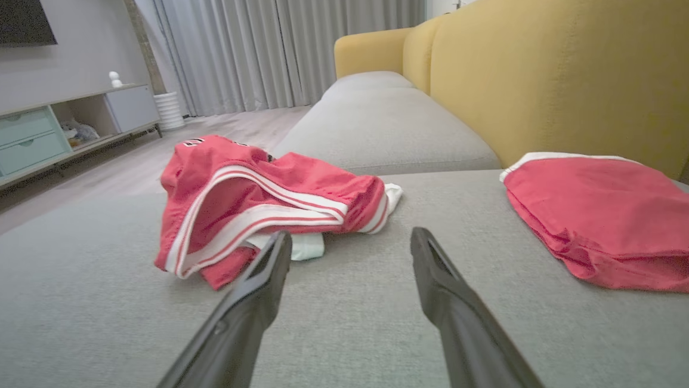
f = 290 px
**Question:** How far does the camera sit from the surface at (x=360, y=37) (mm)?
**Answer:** 2707 mm

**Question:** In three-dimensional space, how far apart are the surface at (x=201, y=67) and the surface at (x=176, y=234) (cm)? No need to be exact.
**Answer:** 415 cm

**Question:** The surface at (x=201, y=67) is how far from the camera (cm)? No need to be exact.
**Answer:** 373 cm

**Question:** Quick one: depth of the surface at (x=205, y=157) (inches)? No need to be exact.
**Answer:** 11 in

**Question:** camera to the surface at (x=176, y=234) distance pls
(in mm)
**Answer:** 253 mm

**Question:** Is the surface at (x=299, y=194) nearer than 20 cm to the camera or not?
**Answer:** no

